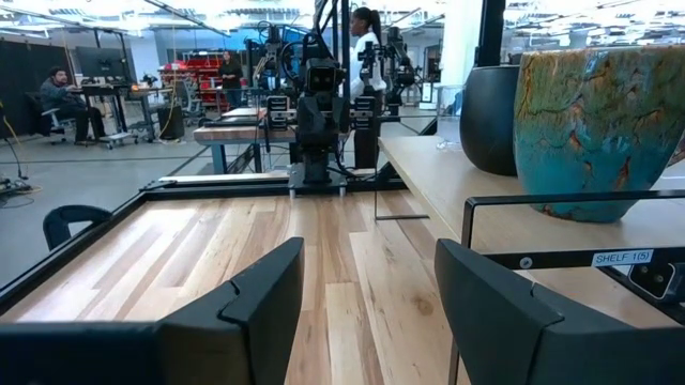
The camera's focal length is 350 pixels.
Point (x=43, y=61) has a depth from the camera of 4153 mm.
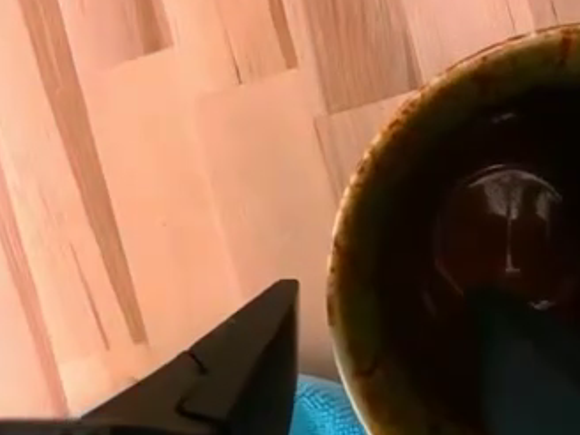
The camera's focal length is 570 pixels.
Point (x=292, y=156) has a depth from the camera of 223 mm.
